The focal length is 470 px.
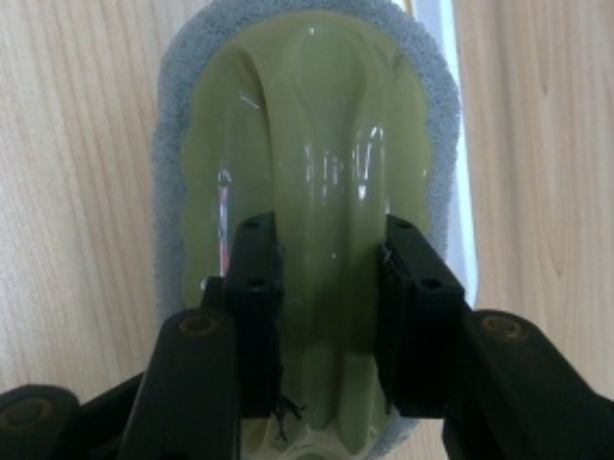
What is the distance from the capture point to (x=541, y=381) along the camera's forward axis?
0.063 meters

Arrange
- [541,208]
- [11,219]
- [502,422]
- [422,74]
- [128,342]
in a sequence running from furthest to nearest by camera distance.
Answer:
[541,208], [128,342], [11,219], [422,74], [502,422]

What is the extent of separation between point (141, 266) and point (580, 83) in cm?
24.6

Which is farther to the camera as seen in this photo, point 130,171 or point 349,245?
point 130,171

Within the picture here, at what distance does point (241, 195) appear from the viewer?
0.095 meters

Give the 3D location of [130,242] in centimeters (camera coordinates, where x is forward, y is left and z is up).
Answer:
(16.5, 6.3, -0.5)

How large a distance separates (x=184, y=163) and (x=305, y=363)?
4.9 cm

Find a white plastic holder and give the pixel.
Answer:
[448, 48]

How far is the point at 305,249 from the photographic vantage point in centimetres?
8.8

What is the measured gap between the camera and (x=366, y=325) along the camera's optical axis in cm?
9.1

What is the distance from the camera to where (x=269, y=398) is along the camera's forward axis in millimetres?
80

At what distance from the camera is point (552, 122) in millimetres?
256

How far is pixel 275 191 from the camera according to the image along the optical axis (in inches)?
3.50

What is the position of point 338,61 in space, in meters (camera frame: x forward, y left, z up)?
(0.090, -0.006, 0.032)

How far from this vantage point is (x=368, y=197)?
0.296ft

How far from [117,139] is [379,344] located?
11.9 centimetres

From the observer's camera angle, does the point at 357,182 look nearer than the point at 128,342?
Yes

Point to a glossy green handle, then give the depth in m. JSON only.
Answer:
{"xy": [316, 104], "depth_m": 0.088}

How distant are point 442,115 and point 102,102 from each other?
11.0cm
